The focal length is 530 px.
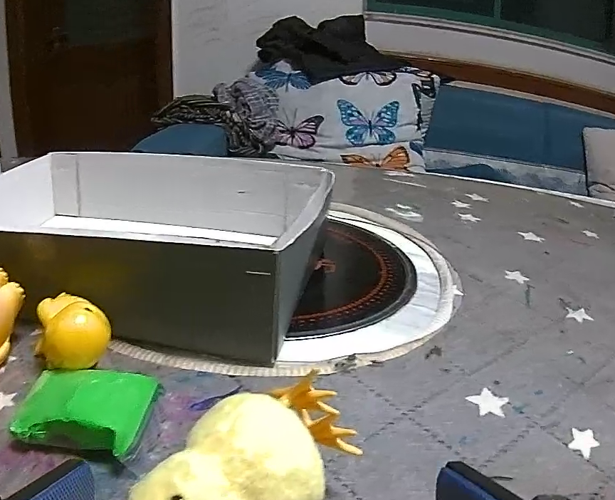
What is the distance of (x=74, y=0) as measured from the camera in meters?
2.254

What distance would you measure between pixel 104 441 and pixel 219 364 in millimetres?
93

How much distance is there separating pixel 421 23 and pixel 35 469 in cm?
256.5

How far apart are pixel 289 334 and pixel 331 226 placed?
20.4 centimetres

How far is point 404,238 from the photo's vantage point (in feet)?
1.644

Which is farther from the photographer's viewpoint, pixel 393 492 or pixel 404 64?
pixel 404 64

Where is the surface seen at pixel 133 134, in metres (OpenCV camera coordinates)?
(-0.826, -0.582, 2.439)

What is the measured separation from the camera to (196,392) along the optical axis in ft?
0.874

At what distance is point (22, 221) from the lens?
44.4cm

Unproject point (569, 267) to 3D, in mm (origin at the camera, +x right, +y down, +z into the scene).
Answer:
(247, 8, 458)

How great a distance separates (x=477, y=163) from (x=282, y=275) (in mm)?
1796

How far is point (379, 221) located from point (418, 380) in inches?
10.43

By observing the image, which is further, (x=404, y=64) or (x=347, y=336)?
(x=404, y=64)

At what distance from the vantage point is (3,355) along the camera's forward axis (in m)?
0.274

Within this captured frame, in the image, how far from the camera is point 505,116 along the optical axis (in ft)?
6.226

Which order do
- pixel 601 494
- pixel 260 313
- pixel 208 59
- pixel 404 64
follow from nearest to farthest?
pixel 601 494 → pixel 260 313 → pixel 404 64 → pixel 208 59

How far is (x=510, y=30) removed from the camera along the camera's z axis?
91.80 inches

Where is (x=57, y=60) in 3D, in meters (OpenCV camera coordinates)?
(-1.230, -1.014, 2.365)

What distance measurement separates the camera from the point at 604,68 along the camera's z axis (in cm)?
227.7

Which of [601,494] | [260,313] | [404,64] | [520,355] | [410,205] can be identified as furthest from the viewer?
[404,64]

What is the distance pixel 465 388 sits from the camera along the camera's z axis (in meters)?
0.282

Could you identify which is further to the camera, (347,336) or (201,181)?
(201,181)

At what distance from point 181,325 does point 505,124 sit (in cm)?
188.9
